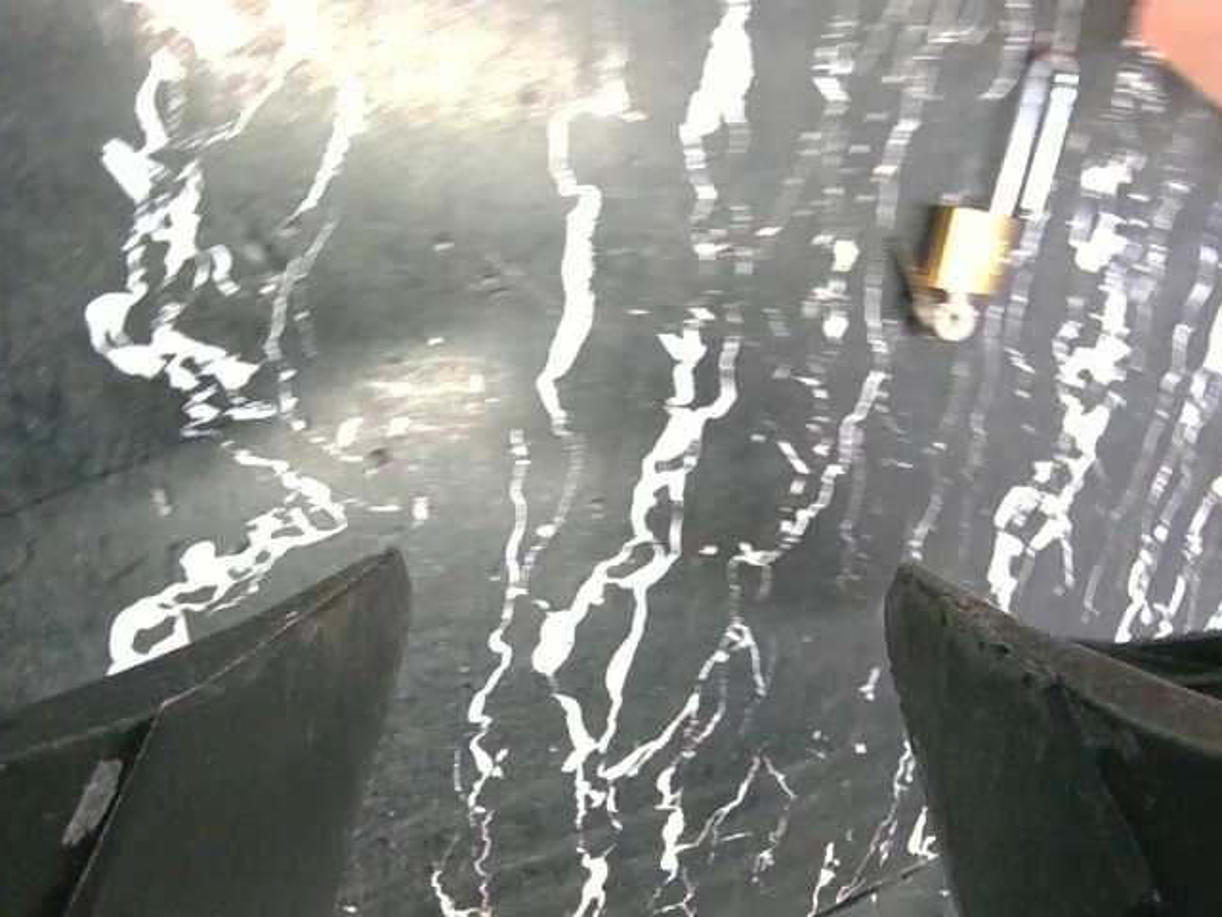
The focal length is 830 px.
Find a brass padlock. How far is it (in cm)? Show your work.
Position in the image: (969, 249)
Edge pixels: (926, 326), (1072, 59)
Size in the image = √((1072 - 926)² + (326 - 59)²) = 304 px
Actual size ≈ 10.3 cm
Depth = focal length · actual size / size in the image = 830 · 10.3 / 304 = 28.1 cm
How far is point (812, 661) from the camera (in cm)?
32.0
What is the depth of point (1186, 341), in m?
0.384
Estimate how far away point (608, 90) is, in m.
0.196
